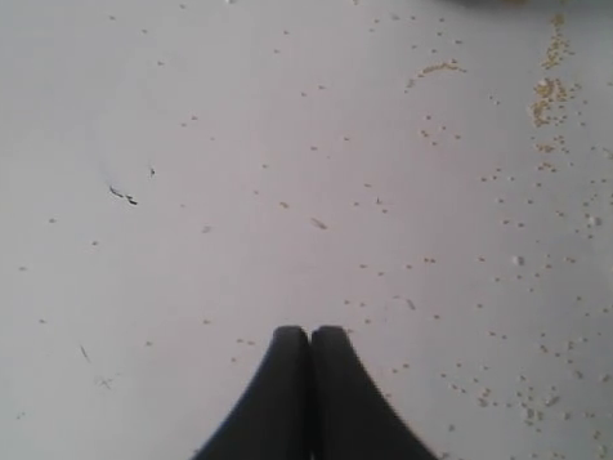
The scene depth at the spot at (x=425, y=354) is 28.5 cm.
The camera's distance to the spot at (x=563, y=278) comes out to 29.4 cm.
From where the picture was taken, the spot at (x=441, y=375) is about 28.5 cm away.
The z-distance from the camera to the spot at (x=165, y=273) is 28.1 cm.
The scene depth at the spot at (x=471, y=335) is 28.8 cm.
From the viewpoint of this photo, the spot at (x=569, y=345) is 29.1 cm away.
